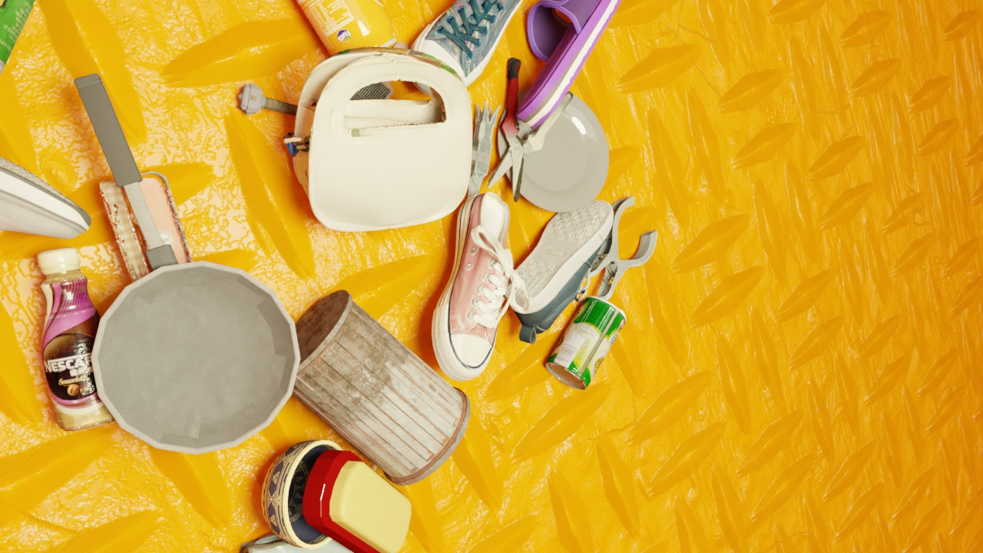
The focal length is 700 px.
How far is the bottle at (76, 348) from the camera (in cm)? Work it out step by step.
Opposite edges: (59, 248), (82, 429)
Real size across the line of sight ~ 17.0 cm
Apparent size = sqrt((82 - 59)**2 + (429 - 248)**2) = 182 px
Depth = focal length * real size / apparent size = 700 * 17.0 / 182 = 65.4 cm
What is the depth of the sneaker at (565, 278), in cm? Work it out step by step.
Opposite edges: (609, 203), (519, 336)
Real size across the line of sight ~ 21.9 cm
Apparent size = sqrt((609 - 519)**2 + (336 - 203)**2) = 161 px
Depth = focal length * real size / apparent size = 700 * 21.9 / 161 = 95.2 cm
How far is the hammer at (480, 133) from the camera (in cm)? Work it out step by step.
Opposite edges: (240, 110), (496, 131)
Real size across the line of sight ~ 30.2 cm
Apparent size = sqrt((496 - 240)**2 + (131 - 110)**2) = 257 px
Depth = focal length * real size / apparent size = 700 * 30.2 / 257 = 82.3 cm
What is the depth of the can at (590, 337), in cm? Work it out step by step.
Opposite edges: (609, 302), (562, 382)
Real size across the line of sight ~ 13.1 cm
Apparent size = sqrt((609 - 562)**2 + (382 - 302)**2) = 93 px
Depth = focal length * real size / apparent size = 700 * 13.1 / 93 = 98.6 cm
